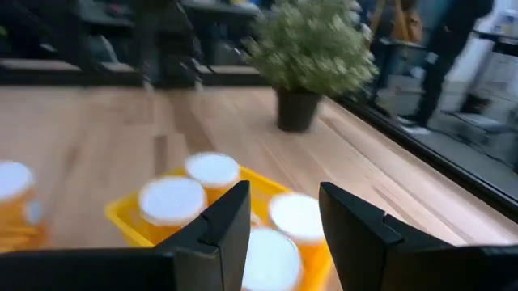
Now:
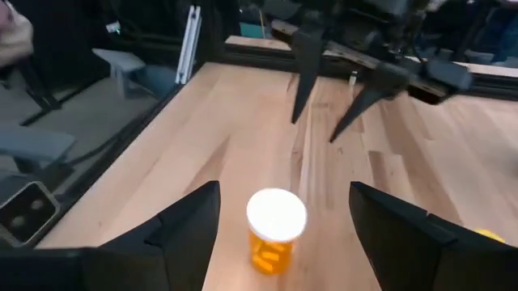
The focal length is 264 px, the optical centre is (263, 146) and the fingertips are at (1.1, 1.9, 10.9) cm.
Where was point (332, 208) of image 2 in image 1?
[107, 185]
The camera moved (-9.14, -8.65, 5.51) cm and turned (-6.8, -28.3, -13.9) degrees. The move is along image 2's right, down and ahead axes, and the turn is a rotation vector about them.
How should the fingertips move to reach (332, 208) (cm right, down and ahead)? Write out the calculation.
Match in image 1: (107, 185)
Lens distortion: small
Corrected for the turn = (107, 185) rotated by (6.8, 28.3, 13.9) degrees = (251, 131)
Parallax in x = 251 - 332 = -81 px
Pixels from centre = 251 - 263 = -12 px
Depth = (focal length * move right - pixels from centre * move ahead) / parallax = (264 * (-9.14) - (-12) * 5.51) / (-81) = (-2412.96 - (-66.12)) / (-81) = -2346.84 / (-81) = 29.0 cm
Right of the camera = (x - centre x) * depth / focal length = (332 - 263) * 29.0 / 264 = 7.6 cm
Down from the camera = (y - centre y) * depth / focal length = (208 - 146) * 29.0 / 264 = 6.8 cm
From the fingertips = (right, down, depth) - fingertips = (7.6, 6.8, 29.0) - (1.1, 1.9, 10.9) = (6.5, 4.9, 18.1) cm
Would the fingertips close on that exact spot? no
